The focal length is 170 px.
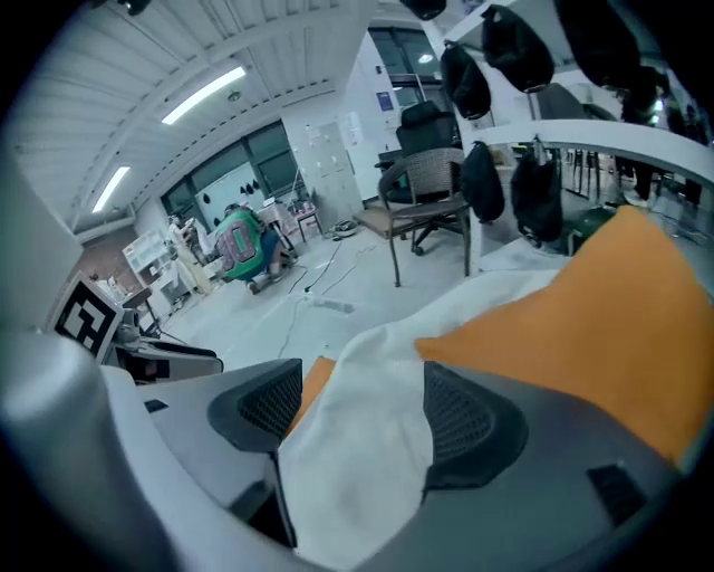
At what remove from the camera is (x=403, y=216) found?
725 mm

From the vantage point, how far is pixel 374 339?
31.2cm

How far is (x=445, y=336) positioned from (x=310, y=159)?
11.165 feet

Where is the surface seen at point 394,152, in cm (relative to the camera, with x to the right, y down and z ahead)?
(71.8, -253.9, 287.2)

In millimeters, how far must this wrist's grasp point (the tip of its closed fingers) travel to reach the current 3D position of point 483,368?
164

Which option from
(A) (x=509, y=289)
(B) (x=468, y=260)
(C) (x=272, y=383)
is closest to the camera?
(C) (x=272, y=383)

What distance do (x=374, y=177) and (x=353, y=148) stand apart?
67.0 cm

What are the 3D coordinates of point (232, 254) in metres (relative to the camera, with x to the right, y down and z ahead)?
(-1.071, -0.219, 1.241)

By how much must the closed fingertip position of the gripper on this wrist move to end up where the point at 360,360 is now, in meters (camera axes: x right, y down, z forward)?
(0.012, 0.093, 0.183)

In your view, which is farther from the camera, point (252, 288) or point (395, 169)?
point (252, 288)

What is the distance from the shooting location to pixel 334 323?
0.876m

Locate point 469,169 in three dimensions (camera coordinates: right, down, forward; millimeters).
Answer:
(341, -341, 412)

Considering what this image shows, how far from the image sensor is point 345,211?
10.205ft

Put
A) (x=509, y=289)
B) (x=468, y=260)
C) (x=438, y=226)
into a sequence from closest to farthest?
(x=509, y=289) < (x=468, y=260) < (x=438, y=226)

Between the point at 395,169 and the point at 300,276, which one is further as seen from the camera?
the point at 300,276

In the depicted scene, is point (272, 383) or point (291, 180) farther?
point (291, 180)

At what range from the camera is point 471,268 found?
0.700 meters

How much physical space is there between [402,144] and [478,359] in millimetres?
1697

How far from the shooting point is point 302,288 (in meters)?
1.355

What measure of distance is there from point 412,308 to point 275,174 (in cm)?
395.1

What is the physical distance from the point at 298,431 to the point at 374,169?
3555 mm

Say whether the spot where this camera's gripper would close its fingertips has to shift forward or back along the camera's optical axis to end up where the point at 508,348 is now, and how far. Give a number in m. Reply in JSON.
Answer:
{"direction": "forward", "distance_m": 0.036}

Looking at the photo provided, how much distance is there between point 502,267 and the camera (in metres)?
0.553

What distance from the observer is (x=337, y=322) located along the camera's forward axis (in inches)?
34.29

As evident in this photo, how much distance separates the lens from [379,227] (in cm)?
179.6

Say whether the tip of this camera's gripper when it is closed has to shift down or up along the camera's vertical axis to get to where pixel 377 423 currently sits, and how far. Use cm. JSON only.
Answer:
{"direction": "down", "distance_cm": 14.0}

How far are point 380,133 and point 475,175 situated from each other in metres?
3.592
